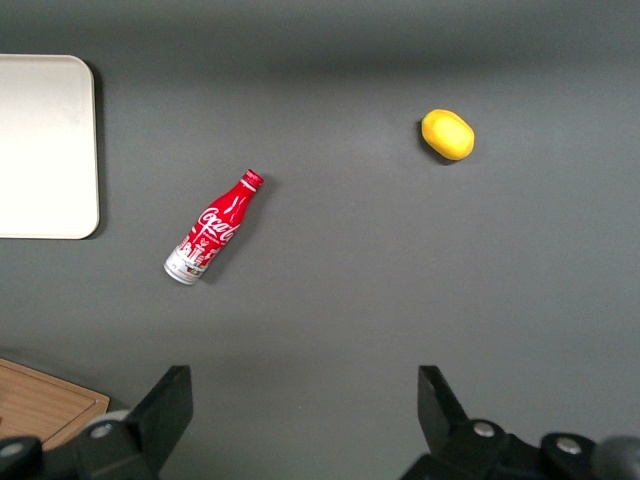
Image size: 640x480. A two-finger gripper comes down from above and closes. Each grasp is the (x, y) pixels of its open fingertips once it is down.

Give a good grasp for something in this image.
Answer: [[199, 210], [237, 242]]

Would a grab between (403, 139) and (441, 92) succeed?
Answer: No

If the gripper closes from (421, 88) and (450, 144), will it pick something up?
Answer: No

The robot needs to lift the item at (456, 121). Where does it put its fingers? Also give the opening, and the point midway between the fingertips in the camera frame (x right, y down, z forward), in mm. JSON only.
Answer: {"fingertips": [[427, 155], [463, 116]], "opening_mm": 74, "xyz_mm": [174, -150, 552]}

